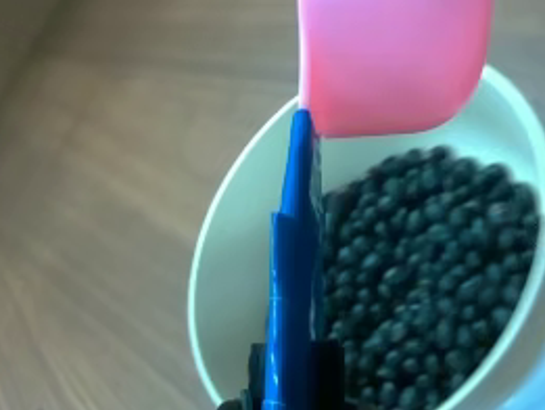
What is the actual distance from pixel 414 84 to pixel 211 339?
19.3cm

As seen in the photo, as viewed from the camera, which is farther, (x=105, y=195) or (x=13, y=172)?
(x=13, y=172)

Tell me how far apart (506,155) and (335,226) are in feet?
0.28

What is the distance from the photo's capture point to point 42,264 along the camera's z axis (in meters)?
0.64

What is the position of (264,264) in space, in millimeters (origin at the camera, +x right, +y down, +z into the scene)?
(-4, 29, 329)

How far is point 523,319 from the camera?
0.20m

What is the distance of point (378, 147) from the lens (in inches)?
13.11

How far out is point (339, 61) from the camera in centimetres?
12.2

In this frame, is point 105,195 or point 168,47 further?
point 168,47

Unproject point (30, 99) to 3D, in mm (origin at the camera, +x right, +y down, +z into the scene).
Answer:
(-297, -130, 844)

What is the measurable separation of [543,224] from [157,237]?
37.0 cm

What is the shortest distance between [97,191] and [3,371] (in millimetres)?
177

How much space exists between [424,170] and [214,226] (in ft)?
0.34

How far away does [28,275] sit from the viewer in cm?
65.4

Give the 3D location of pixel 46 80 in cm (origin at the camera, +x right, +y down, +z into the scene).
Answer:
(-27.4, -15.2, 83.4)

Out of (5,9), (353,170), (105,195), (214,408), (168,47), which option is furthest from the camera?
(5,9)

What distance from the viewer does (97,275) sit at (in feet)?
1.87

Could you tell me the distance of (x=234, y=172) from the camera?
32.7cm

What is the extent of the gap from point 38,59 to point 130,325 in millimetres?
501

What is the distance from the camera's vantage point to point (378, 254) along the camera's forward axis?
308mm

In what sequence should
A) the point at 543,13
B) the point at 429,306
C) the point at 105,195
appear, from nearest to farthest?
the point at 429,306, the point at 543,13, the point at 105,195

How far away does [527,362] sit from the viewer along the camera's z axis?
0.23m

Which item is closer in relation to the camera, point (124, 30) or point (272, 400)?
point (272, 400)
